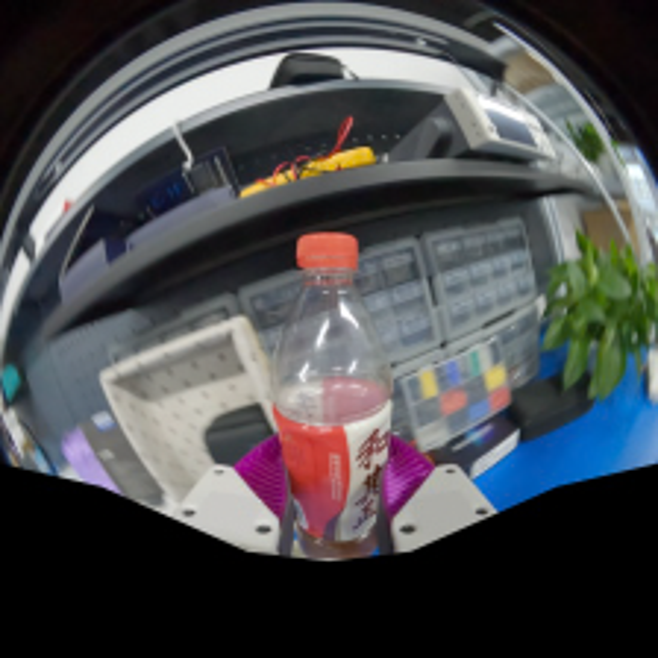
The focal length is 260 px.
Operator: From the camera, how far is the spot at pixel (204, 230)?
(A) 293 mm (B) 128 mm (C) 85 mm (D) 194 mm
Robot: D
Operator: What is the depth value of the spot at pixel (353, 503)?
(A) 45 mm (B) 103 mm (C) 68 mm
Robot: B
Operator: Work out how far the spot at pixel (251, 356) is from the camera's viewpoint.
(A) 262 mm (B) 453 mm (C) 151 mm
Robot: A
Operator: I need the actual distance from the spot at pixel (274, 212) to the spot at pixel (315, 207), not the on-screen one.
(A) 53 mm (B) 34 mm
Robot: A
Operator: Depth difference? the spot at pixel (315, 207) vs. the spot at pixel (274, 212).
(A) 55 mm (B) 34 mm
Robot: B
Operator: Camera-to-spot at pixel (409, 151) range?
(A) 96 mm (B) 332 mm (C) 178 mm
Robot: B
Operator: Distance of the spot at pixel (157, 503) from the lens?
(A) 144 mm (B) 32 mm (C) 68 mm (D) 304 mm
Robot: D
